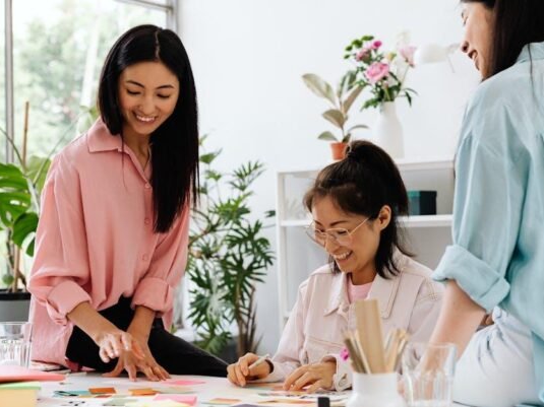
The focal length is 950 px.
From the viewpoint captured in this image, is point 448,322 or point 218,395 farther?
point 218,395

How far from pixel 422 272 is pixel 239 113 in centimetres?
313

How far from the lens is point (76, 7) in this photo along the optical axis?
5136 mm

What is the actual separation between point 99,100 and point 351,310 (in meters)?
0.85

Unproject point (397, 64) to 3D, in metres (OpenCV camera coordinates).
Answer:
(0.57, -0.63, 4.27)

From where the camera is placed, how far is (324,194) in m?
2.31

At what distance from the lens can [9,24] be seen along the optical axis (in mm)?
4763

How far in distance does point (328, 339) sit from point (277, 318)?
282cm

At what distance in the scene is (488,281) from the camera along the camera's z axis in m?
1.44

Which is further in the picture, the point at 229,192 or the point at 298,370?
the point at 229,192

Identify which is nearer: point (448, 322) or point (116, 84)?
point (448, 322)

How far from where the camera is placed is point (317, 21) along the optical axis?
487cm

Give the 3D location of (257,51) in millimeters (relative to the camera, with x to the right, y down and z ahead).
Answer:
(-77, -828, 5147)

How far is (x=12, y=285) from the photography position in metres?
4.36

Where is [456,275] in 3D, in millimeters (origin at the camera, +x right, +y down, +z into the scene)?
(282, 111, 1441)

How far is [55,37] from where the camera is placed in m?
5.03

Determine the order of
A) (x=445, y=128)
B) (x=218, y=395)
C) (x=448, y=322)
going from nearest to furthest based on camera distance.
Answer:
(x=448, y=322)
(x=218, y=395)
(x=445, y=128)

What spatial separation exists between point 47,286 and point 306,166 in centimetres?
242

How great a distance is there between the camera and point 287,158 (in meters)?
4.98

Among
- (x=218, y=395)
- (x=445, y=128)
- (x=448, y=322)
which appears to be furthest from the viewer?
(x=445, y=128)

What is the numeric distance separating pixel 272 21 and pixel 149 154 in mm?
2697

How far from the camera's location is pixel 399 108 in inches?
179

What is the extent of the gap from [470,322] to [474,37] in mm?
505
